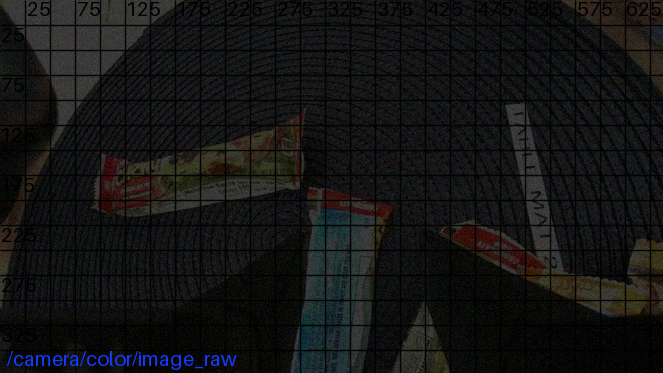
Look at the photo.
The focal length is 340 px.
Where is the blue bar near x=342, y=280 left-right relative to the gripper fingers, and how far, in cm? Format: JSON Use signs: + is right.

{"right_cm": -0.6}

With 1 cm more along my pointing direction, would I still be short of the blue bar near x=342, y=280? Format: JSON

{"answer": true}

